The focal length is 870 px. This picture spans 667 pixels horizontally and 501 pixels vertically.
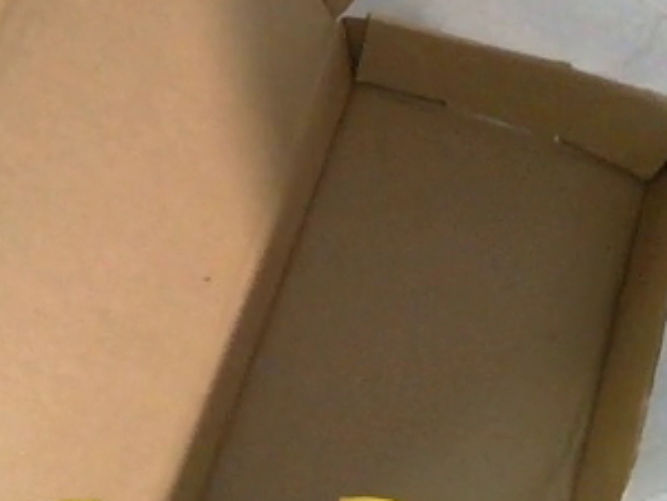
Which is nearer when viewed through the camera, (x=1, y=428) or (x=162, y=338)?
(x=1, y=428)

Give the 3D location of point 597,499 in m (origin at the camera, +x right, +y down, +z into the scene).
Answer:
(0.110, 0.105, 0.387)

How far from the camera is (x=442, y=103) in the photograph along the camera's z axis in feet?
1.522

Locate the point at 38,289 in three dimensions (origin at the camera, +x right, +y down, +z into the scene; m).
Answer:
(-0.089, 0.012, 0.255)

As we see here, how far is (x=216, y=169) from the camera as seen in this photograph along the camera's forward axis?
34.3cm

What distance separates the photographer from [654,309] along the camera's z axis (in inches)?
15.58

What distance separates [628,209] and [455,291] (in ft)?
0.332

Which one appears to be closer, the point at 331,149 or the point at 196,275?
the point at 196,275

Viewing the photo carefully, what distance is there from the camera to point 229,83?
0.342 m

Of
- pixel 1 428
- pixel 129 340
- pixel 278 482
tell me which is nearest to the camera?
pixel 1 428

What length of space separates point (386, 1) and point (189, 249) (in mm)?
221

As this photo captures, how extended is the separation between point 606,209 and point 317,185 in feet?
0.483

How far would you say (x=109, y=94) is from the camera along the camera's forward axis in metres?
0.274

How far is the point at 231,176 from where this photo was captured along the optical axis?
0.356 metres

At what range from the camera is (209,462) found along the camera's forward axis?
1.252 ft

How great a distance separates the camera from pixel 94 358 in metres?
0.286

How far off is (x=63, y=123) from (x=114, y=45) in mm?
34

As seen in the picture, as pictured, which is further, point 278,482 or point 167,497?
point 278,482

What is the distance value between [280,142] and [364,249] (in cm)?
7.7

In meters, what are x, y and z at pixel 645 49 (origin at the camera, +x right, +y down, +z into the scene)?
(0.172, -0.112, 0.505)

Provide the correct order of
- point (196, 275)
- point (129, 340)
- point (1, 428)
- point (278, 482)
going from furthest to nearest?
point (278, 482) > point (196, 275) > point (129, 340) > point (1, 428)

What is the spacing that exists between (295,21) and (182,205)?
111 millimetres

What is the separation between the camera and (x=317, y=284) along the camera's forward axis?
1.400 ft
